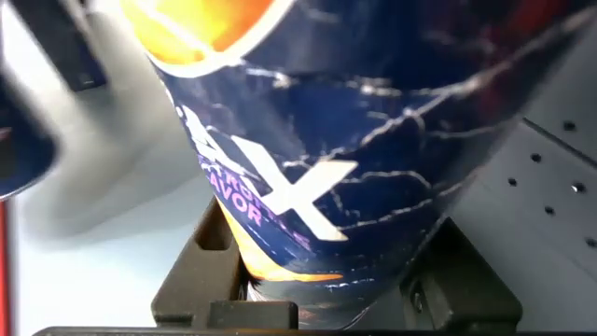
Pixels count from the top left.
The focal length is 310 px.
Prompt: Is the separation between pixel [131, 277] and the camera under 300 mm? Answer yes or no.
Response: yes

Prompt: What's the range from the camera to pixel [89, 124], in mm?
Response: That's 270 mm.

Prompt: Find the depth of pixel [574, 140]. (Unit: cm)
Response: Approximately 15.8 cm.

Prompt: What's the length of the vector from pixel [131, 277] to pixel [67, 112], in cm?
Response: They're about 18.8 cm apart.

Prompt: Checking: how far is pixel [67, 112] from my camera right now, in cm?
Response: Pixel [67, 112] sits about 28.1 cm away.

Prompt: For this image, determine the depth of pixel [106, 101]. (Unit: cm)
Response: Roughly 29.1 cm from the viewpoint.

